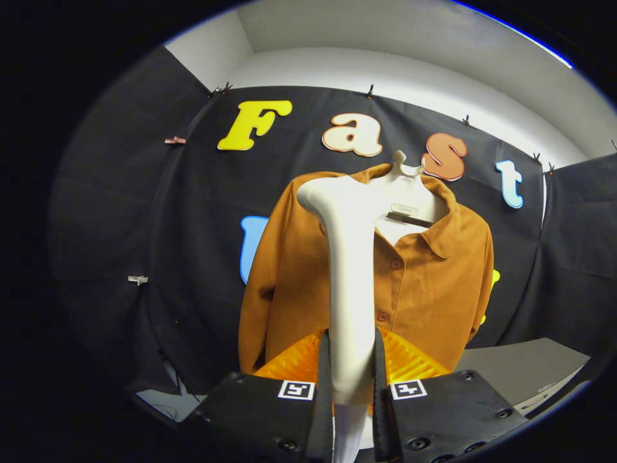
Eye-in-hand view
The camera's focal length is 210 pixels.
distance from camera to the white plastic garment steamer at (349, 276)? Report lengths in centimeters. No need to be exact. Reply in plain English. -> 12 centimeters from the camera.
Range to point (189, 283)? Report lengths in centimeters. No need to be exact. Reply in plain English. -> 73 centimeters or so.
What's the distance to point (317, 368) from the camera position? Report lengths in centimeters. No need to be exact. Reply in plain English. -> Estimated at 8 centimeters.
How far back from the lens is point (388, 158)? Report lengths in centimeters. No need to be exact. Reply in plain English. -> Somewhere near 72 centimeters.
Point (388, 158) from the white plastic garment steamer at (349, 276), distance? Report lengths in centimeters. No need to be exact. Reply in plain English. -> That's roughly 75 centimeters.
